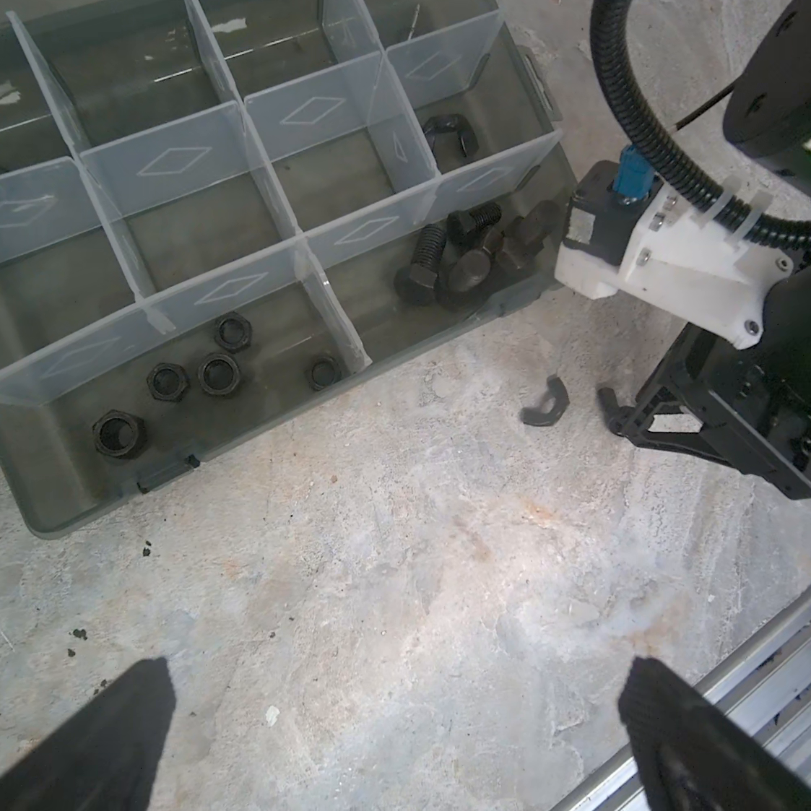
Question: Sideways adjustment for the hex nut near (120,430)? Report lengths in cm. Format: JSON Positive means right.
Answer: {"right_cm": -14.3}

Question: how far forward along the approach axis is the hex nut near (120,430) relative to the finger tips
Report lengths in cm. Format: JSON
Answer: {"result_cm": 15.1}

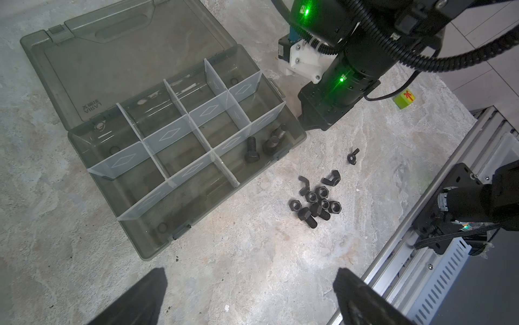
Question: Sideways adjustment for the translucent divider near (244,89)? Report lengths in cm. Format: JSON Use signs: + is right.
Answer: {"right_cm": -1.4}

Question: how far forward along the approach axis is the screw near (251,156) relative to the finger tips
Report lengths in cm. Format: JSON
Answer: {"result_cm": 22.4}

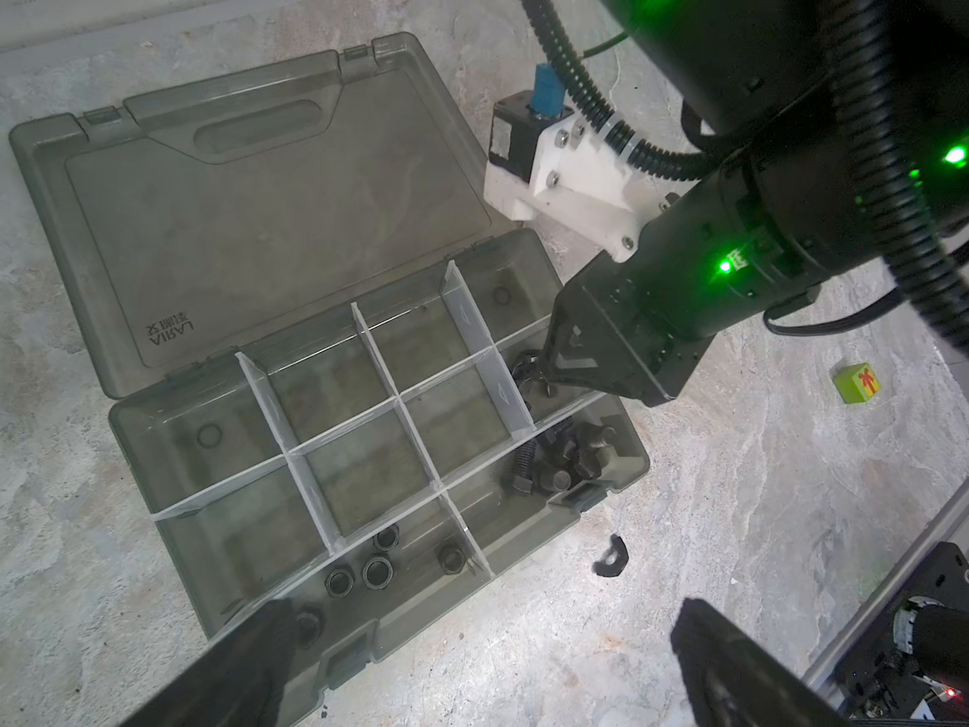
Question: Sideways adjustment for the lid? Report lengths in cm. Format: JSON Count right as positive.
Answer: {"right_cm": -19.0}

Question: how far forward along the approach axis is the lid relative to the finger tips
Report lengths in cm. Format: JSON
Answer: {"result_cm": 26.9}

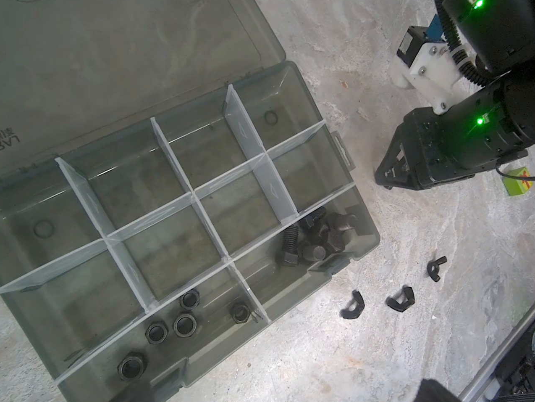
Question: Sideways adjustment for the hex nut near (131,367)? Report lengths in cm. Format: JSON Count right as positive.
Answer: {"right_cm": -14.0}

Question: how far forward along the approach axis is the lid relative to the finger tips
Report lengths in cm. Format: JSON
Answer: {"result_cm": 23.1}

